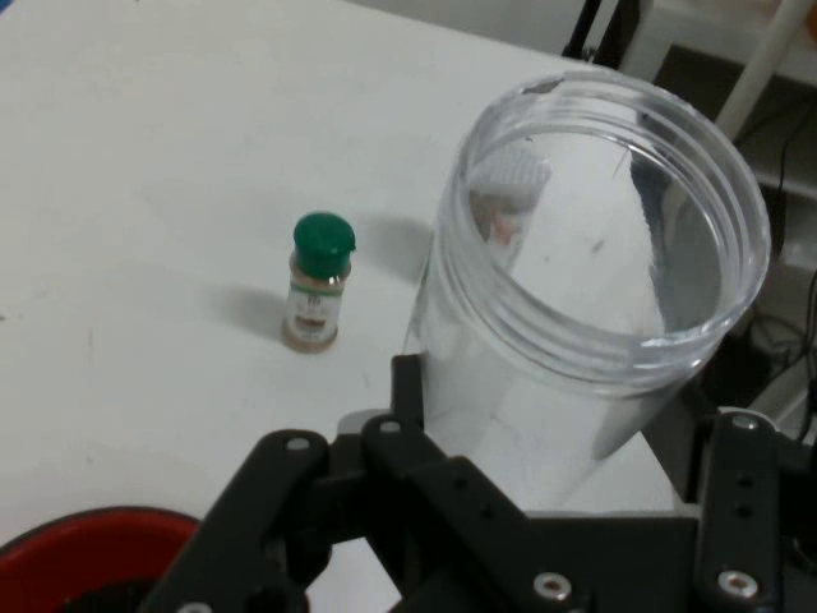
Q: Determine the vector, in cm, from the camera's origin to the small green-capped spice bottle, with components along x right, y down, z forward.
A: (-4.9, -4.0, 44.8)
